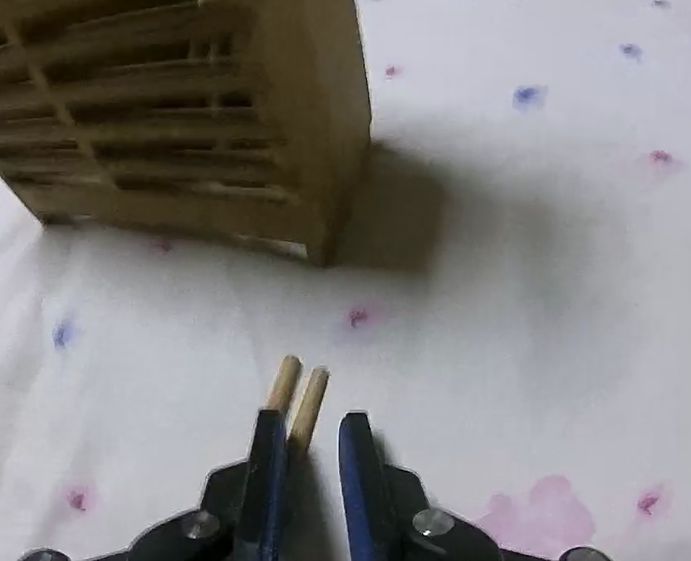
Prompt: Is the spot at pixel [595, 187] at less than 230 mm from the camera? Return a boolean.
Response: True

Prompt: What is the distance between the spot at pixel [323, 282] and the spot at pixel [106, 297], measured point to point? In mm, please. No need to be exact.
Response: 78 mm.

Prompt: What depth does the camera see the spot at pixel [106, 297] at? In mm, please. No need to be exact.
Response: 166 mm.

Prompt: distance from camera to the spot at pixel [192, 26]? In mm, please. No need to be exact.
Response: 97 mm.

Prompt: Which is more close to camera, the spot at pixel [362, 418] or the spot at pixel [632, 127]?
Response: The spot at pixel [362, 418].

